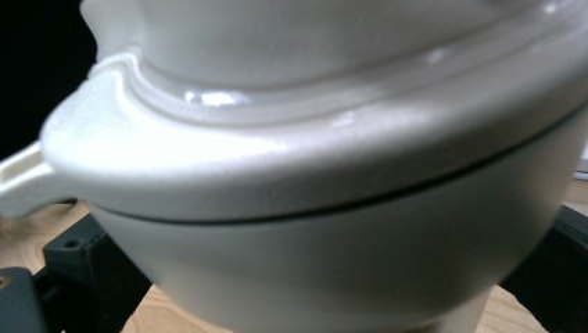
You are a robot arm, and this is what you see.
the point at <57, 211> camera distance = 35.7 centimetres
